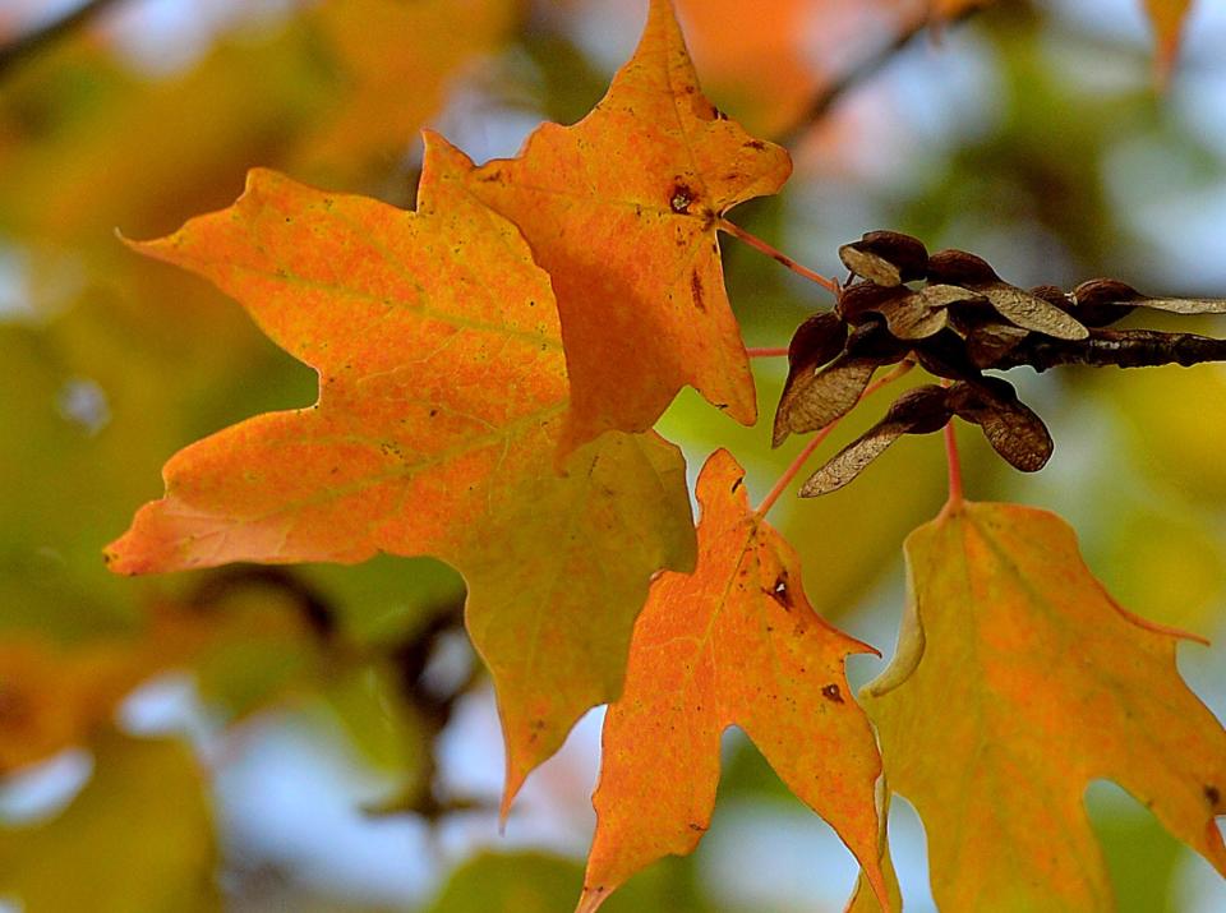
Operator: Compute the depth of the dried seed husk at (881, 437) in camera coordinates. Give it in cm. Format: JSON
Robot: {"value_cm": 30.3}
Operator: What's the distance to the leaf stem at (823, 437) from the camera position in cm? Format: JSON
Robot: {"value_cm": 34.3}
Operator: From the maple leaf at (425, 437), how far is the leaf stem at (823, 437) in cm? Format: JSON
Robot: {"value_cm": 6.2}
Operator: How far off is the maple leaf at (425, 437) from whoever took this picture in cm? Format: JSON
Robot: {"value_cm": 32.8}
Operator: How far is pixel (654, 756) located from the dried seed husk at (881, 437) in cm? Format: JSON
Robot: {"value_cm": 6.2}
